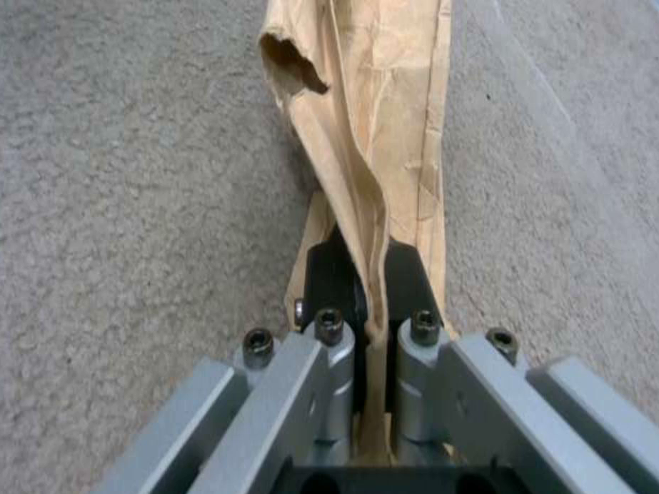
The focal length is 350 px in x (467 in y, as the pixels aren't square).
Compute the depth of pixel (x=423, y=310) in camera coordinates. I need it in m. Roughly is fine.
approx. 0.10 m
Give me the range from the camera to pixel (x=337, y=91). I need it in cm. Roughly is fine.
approx. 13 cm
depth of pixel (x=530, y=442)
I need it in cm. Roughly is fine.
approx. 6 cm
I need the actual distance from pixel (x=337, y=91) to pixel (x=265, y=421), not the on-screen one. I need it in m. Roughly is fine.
approx. 0.10 m
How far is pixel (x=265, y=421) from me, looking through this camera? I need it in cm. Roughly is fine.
approx. 6 cm
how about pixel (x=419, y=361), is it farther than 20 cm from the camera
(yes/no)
no
